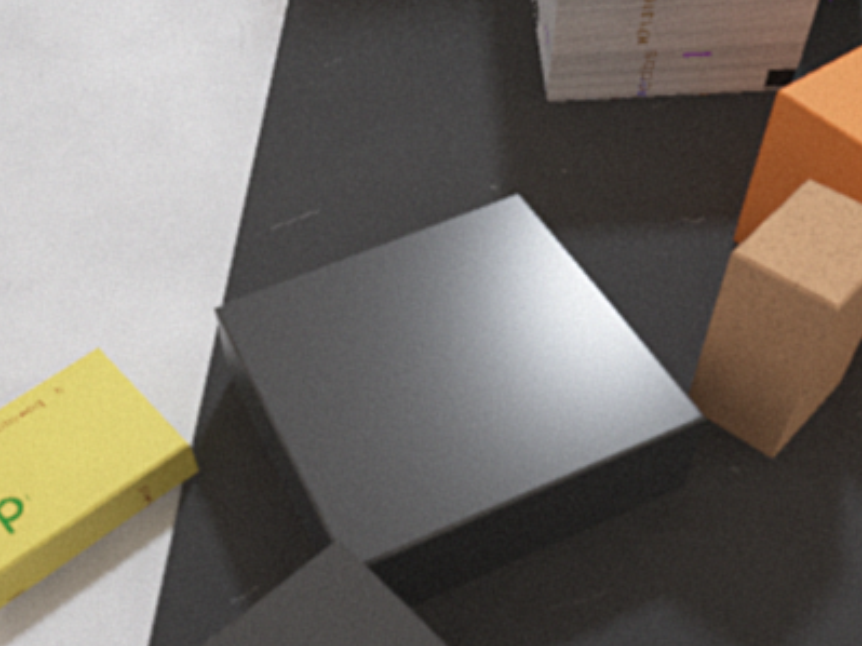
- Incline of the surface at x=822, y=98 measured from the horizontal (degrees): 0
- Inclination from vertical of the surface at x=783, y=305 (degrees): 0
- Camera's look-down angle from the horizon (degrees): 49
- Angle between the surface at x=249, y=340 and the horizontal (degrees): 1
